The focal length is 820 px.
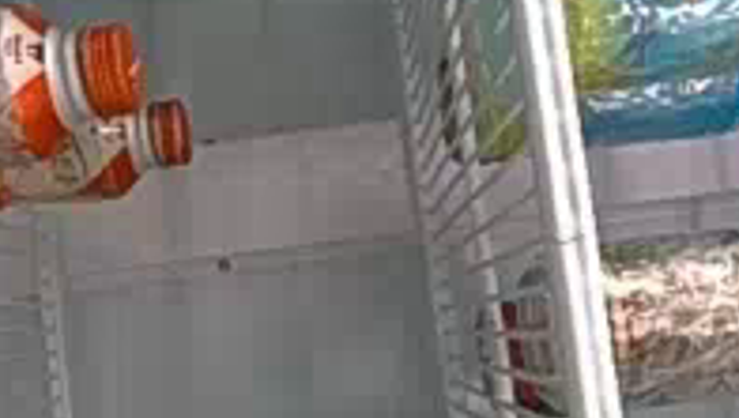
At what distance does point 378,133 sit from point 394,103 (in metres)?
0.026

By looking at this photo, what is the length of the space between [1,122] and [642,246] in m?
0.254

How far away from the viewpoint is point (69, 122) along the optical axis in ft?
1.084

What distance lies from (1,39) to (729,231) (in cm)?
29.2

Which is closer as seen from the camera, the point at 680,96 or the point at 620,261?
the point at 620,261

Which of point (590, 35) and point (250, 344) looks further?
point (250, 344)

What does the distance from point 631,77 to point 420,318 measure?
294mm

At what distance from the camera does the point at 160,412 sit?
0.577 meters

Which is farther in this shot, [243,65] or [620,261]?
[243,65]

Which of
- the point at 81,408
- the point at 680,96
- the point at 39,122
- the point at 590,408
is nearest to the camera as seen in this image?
the point at 590,408

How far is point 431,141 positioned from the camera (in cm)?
58.3

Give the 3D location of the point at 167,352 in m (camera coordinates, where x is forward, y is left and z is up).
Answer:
(0.583, 0.148, -0.105)

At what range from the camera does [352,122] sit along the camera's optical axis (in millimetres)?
612

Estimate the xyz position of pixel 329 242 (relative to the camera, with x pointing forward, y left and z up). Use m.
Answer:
(0.597, 0.030, -0.025)

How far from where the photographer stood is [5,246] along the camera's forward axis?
22.13 inches

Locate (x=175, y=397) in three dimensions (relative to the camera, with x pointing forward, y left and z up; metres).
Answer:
(0.579, 0.142, -0.138)

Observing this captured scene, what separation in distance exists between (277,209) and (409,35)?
0.502 feet

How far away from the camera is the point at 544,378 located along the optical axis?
1.031 ft

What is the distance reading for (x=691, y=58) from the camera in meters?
0.335

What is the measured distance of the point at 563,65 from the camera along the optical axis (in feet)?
0.878

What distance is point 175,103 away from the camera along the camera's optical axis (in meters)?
0.457

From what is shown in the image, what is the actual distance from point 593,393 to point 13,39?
247mm

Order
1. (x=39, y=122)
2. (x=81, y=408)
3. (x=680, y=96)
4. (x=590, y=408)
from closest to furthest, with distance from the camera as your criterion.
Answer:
(x=590, y=408) → (x=39, y=122) → (x=680, y=96) → (x=81, y=408)
